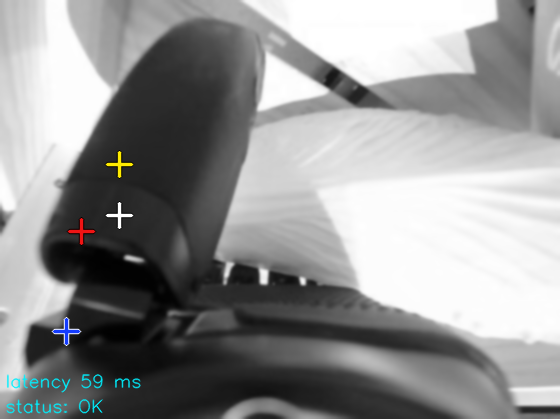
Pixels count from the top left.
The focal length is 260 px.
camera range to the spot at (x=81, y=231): 0.05 m
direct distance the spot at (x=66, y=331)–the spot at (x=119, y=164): 0.03 m
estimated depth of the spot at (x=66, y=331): 0.05 m
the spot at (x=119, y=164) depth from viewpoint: 0.05 m
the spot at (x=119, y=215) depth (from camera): 0.05 m
